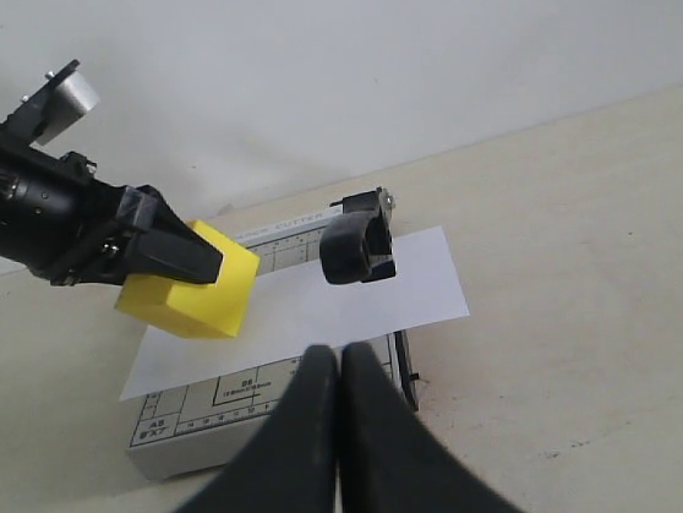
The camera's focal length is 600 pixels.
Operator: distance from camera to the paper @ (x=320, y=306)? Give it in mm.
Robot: ~446 mm
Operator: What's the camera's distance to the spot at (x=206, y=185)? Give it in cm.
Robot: ~69.6 cm
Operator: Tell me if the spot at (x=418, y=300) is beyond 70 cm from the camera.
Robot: no
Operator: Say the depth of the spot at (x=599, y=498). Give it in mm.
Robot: ~309 mm
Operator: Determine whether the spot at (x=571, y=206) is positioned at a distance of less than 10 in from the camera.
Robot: no
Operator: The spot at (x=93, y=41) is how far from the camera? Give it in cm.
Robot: ~59.3 cm
